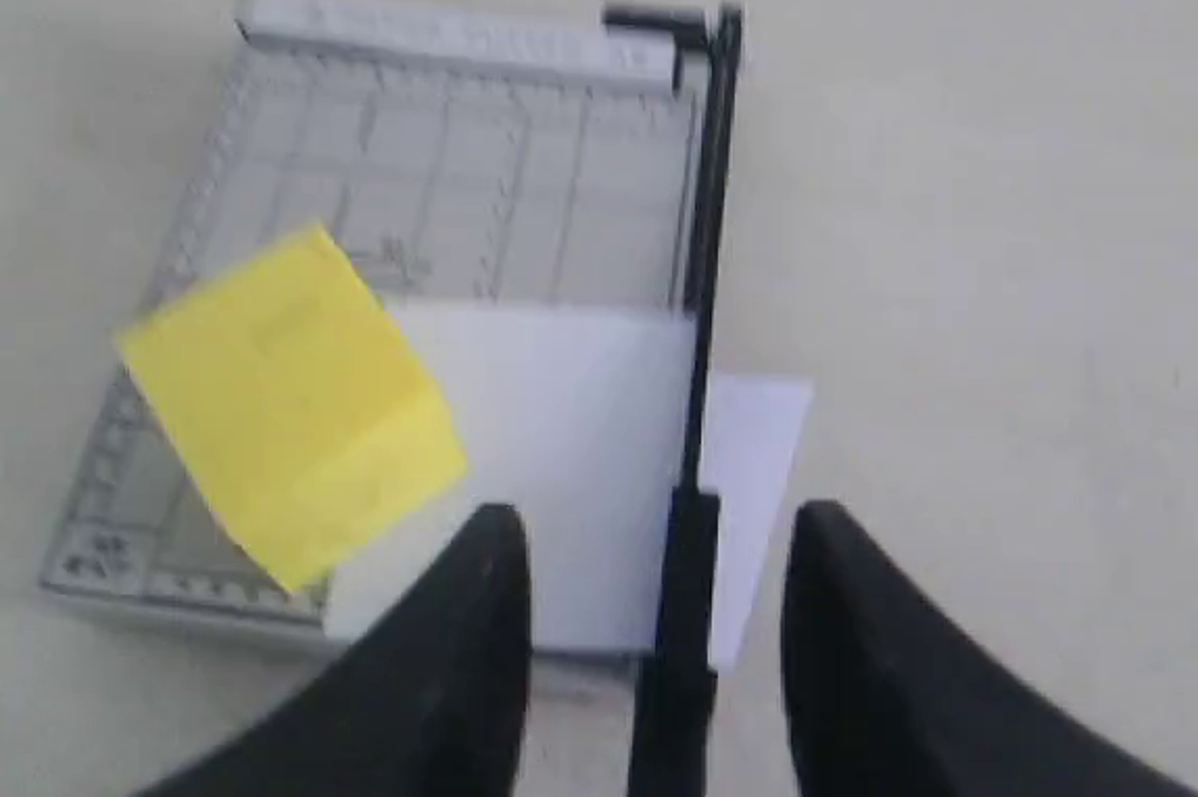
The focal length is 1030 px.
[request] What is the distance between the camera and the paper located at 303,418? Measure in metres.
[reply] 0.26
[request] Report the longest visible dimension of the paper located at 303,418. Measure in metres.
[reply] 0.09
